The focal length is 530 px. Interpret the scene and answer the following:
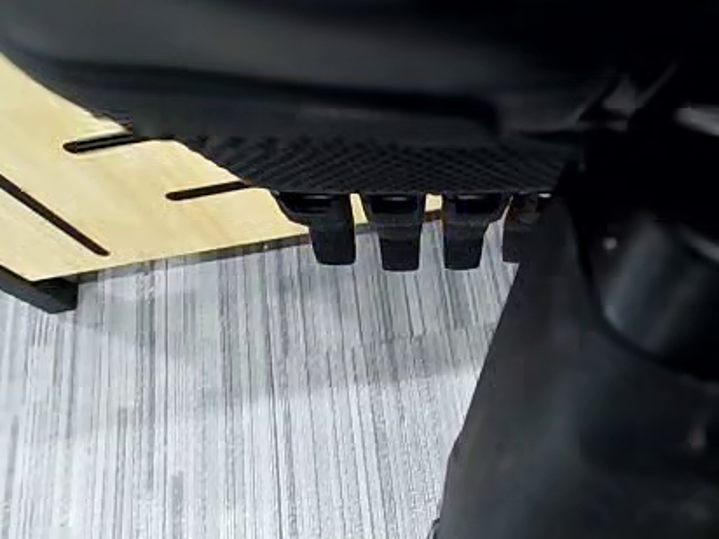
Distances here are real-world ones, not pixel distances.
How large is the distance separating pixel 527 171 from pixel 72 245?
2.361ft

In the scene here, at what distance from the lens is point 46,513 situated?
69.7cm

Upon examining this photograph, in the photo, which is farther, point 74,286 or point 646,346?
point 74,286

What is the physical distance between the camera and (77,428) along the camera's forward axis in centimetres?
73.9

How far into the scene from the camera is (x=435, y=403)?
64.0 centimetres

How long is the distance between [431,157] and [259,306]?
0.702 metres

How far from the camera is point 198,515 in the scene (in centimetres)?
65.2

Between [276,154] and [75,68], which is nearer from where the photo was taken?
[75,68]

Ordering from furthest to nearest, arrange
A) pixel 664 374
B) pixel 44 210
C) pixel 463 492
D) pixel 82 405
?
1. pixel 82 405
2. pixel 44 210
3. pixel 463 492
4. pixel 664 374

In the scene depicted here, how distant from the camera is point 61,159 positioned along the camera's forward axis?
1.813ft

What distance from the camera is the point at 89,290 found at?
830 millimetres

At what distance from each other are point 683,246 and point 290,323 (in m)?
0.705

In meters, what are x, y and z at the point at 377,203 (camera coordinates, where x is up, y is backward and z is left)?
(0.018, -0.149, -0.006)

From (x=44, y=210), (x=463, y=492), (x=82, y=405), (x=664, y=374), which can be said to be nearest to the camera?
(x=664, y=374)

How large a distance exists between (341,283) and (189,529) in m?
0.358

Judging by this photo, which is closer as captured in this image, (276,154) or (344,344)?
(276,154)

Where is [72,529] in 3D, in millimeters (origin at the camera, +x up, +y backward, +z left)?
(-323, -680, 350)

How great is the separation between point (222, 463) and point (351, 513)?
17.8 cm

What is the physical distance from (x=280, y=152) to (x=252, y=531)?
65.2 cm

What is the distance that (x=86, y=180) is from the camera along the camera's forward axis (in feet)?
1.917

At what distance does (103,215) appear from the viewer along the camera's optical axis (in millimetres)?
642

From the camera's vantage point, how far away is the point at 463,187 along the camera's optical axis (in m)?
0.082

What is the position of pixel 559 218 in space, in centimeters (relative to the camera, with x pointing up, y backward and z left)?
(0.5, -5.6, -2.2)
